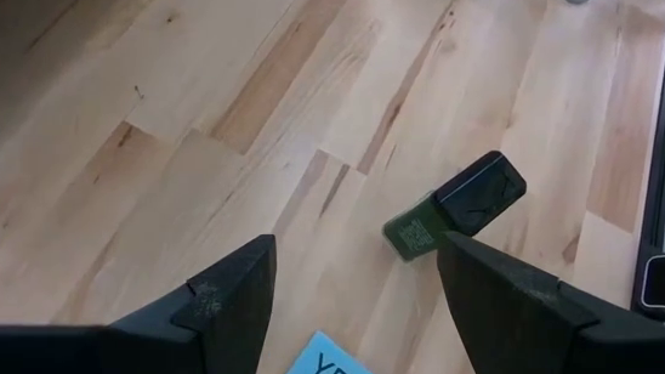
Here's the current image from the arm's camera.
Check whether pixel (39, 28) lies at a greater depth than pixel (147, 368). Reply YES or NO.
YES.

Depth reading at pixel (294, 284), in cm? Roughly is fine.
26 cm.

Guess how far pixel (501, 231) is from the lens. Report lengths in cm. Roughly is fine.
31 cm.

Depth of pixel (422, 355) from the viewer, in cm? Roughly is fine.
27 cm.

What's the straight distance from pixel (147, 368) over to pixel (39, 28), in cm? Roughly is fine.
34 cm.

What's the distance from my viewpoint to pixel (583, 369), in cm? Roughly is fine.
6 cm.

Estimate the real-world distance between pixel (422, 355) and pixel (294, 284). Report lengths in cm. Roughly is fine.
10 cm.

